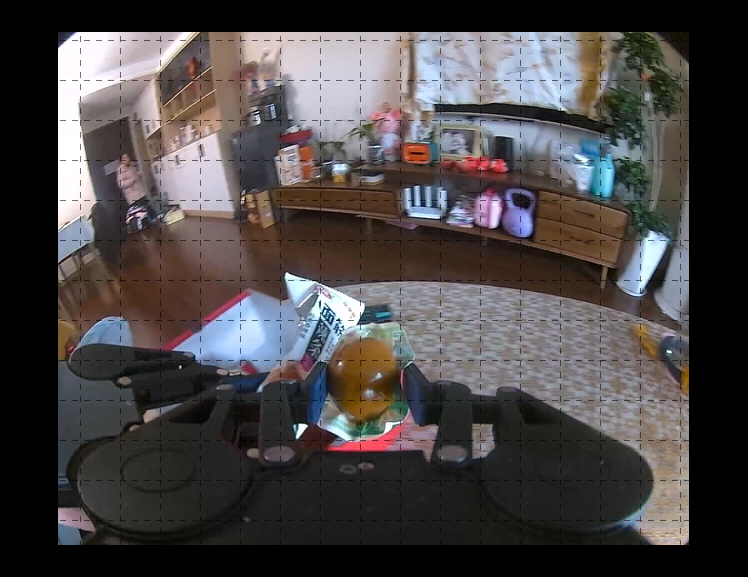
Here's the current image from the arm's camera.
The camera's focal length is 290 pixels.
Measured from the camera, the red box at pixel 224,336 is 0.4 m away.
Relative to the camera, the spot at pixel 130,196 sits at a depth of 3.2 m.
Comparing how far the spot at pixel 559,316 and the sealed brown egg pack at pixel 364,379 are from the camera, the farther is the spot at pixel 559,316.
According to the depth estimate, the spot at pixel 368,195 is 1.8 m from the camera.
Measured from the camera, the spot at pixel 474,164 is 1.4 m away.
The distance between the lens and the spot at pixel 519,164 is 1.5 m.
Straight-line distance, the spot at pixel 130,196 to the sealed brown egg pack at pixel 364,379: 5.0 m.
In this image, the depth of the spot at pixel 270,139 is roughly 2.1 m.
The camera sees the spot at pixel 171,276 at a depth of 2.0 m.
